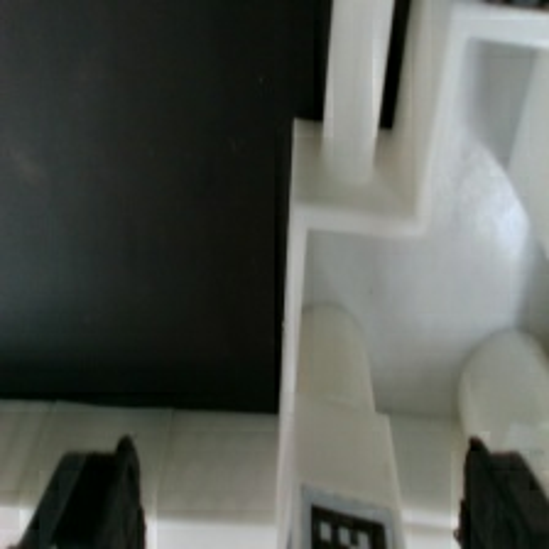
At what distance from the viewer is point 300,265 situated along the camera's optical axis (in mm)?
105

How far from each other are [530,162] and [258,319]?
92mm

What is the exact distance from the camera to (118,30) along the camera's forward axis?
0.370ft

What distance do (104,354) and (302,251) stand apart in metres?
0.093

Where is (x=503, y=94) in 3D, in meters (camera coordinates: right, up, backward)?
(0.066, 0.029, -0.113)

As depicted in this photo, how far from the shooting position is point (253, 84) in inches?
4.56

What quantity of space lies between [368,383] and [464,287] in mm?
39

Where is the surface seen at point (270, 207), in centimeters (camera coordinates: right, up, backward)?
(-0.3, 1.2, -12.9)

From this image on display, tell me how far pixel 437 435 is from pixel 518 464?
82mm

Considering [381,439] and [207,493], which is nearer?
[381,439]

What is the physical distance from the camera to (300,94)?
0.116 m

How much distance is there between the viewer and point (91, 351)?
0.154 metres

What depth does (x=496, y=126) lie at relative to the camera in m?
0.116

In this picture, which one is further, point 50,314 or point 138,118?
point 50,314

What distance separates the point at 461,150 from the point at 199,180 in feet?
0.271

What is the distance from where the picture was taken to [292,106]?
117 millimetres

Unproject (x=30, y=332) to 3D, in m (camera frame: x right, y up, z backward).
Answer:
(-0.097, -0.014, -0.152)

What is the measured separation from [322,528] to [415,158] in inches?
2.39

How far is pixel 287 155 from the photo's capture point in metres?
0.123

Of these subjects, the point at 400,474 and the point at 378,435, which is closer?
the point at 378,435

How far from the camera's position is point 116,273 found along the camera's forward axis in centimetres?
14.1
